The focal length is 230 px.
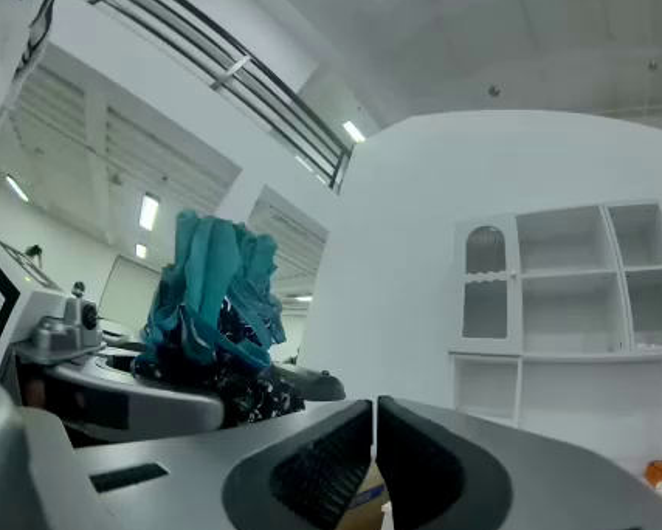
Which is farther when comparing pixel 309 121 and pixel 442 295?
pixel 309 121

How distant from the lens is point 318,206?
2372 millimetres

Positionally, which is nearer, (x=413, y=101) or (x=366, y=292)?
(x=366, y=292)

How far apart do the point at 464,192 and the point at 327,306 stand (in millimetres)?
1385

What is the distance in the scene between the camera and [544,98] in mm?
2366

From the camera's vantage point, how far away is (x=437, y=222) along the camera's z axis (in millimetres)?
1493

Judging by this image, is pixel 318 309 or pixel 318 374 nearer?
pixel 318 374

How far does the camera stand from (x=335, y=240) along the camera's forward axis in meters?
2.284

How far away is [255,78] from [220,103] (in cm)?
80.2

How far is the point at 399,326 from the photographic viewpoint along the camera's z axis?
1378 mm

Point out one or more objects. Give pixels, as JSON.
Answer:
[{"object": "umbrella", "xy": [206, 290]}]

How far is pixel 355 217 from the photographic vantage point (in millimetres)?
2204

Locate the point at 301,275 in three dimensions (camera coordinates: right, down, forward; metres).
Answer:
(-0.463, 0.155, 3.679)

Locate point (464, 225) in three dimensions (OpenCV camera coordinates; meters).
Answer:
(0.662, -0.210, 1.048)

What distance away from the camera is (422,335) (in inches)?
48.77

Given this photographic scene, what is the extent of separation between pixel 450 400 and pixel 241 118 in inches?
97.53

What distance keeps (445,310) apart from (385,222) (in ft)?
3.087

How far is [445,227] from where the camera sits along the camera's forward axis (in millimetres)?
1426
